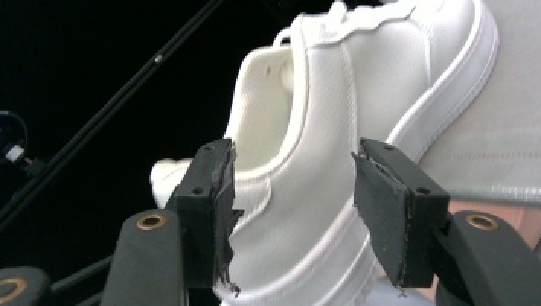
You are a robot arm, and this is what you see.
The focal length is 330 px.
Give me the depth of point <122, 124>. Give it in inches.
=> 43.2
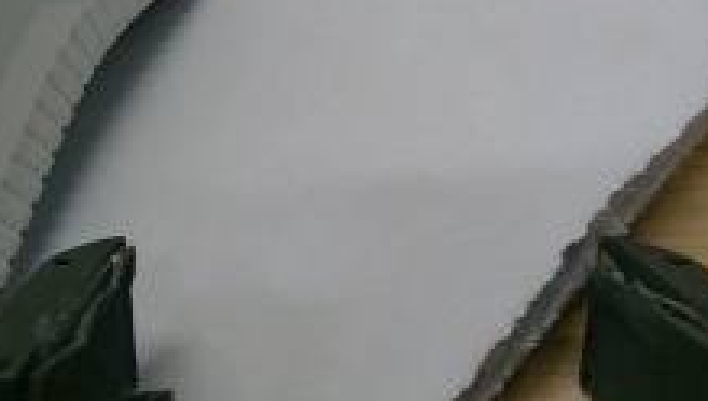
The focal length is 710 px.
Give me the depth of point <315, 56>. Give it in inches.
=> 5.8
